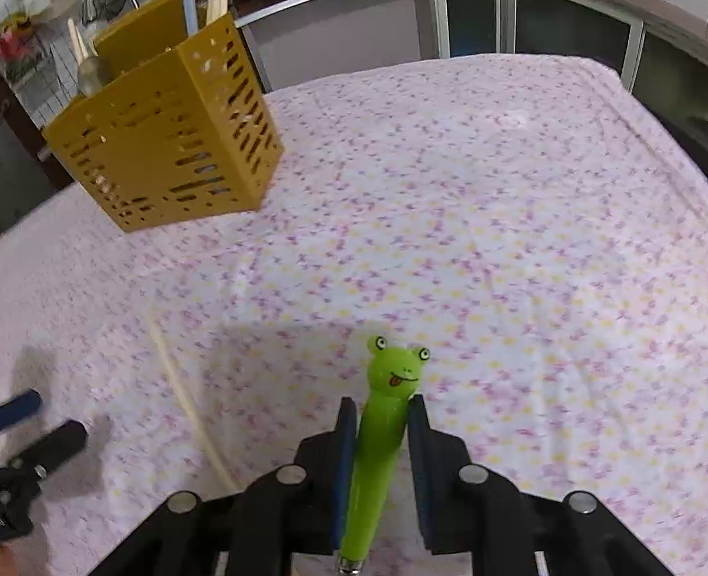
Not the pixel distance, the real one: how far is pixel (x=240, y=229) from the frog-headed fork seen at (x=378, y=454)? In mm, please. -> 177 mm.
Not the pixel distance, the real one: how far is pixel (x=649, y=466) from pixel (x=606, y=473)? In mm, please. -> 23 mm.
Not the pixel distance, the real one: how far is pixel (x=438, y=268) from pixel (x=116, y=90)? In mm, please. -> 215 mm.
